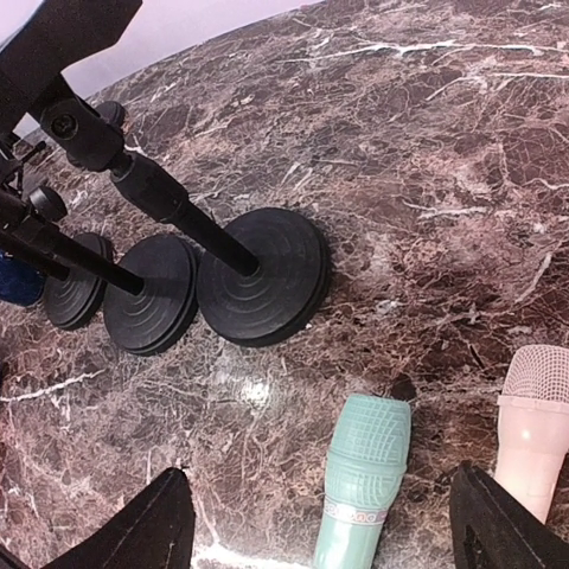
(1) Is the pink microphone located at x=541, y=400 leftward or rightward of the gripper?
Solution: Right.
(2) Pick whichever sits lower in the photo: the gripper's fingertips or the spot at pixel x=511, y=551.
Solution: The spot at pixel x=511, y=551.
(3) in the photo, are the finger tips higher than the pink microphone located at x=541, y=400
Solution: No.
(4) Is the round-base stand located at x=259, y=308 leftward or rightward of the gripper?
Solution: Left.
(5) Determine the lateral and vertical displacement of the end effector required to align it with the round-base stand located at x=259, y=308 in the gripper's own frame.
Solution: Left 0.044 m; down 0.047 m.
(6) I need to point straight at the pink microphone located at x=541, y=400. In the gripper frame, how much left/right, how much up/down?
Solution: Right 0.105 m; down 0.036 m.
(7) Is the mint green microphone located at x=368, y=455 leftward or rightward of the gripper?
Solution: Right.
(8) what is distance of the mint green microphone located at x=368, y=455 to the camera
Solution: 0.195 m.
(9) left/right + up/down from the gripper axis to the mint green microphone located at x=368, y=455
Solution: Right 0.023 m; down 0.075 m.
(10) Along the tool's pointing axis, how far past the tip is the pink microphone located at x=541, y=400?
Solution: 0.068 m.
